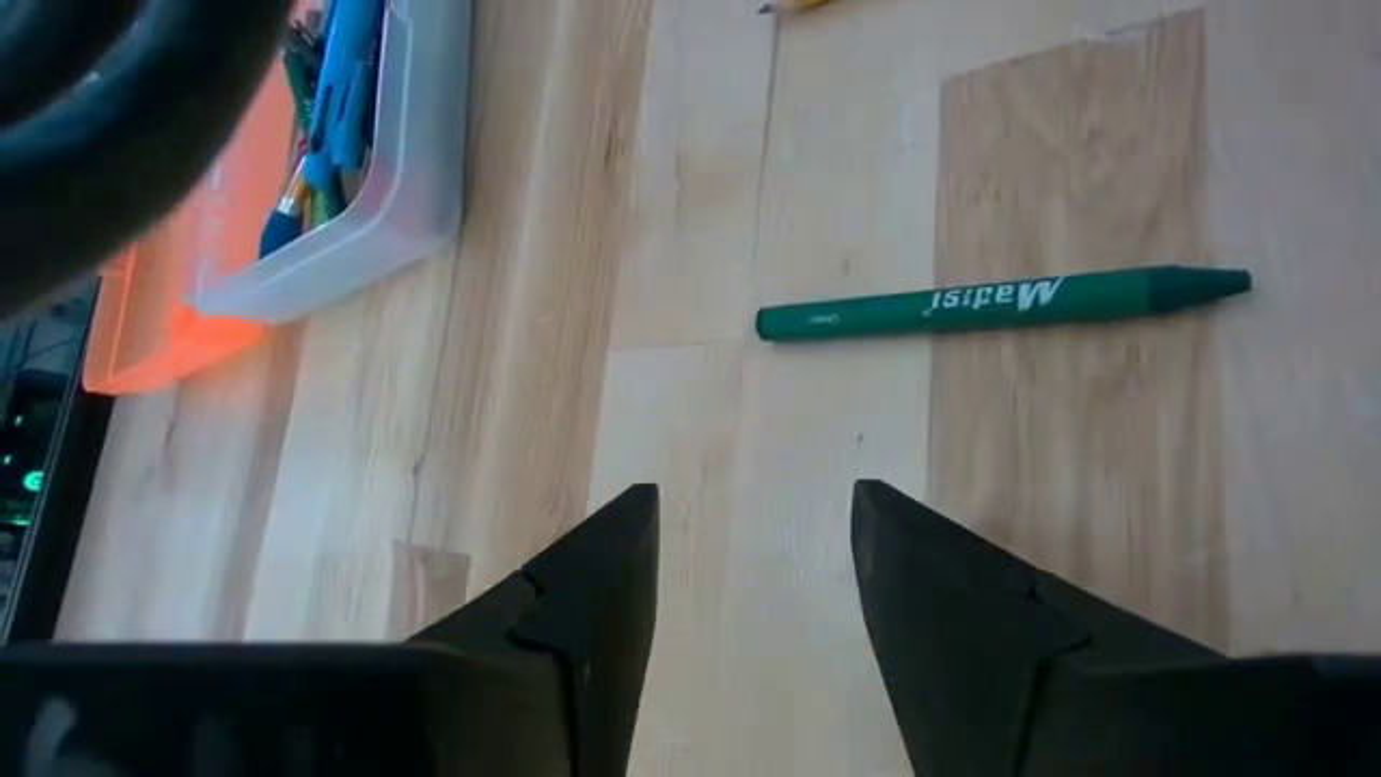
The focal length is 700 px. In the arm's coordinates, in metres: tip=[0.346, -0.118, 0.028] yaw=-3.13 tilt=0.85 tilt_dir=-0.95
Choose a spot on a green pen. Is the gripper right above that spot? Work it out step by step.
Green pen: at (1004, 301)
Going straight down, the gripper lands at: (854, 541)
Gap right in the picture: about 0.035 m
Gap up in the picture: about 0.040 m
Picture right, in the arm's axes = (cos(yaw), sin(yaw)) = (cos(-3.13), sin(-3.13)) = (-1.000, -0.012)
Picture up, in the arm's axes = (-sin(yaw), cos(yaw)) = (0.012, -1.000)
Move = gap right * picture right + gap up * picture up = 0.035 * (-1.000, -0.012) + 0.040 * (0.012, -1.000) = (-0.035, -0.040) m
Target = tip + move = (0.346, -0.118) + (-0.035, -0.040) = (0.311, -0.158) m
Length of the move = sqrt((-0.035)^2 + (-0.040)^2) = 0.053 m
Lined up (within 0.02 m)? 0.053 >= 0.02, so no
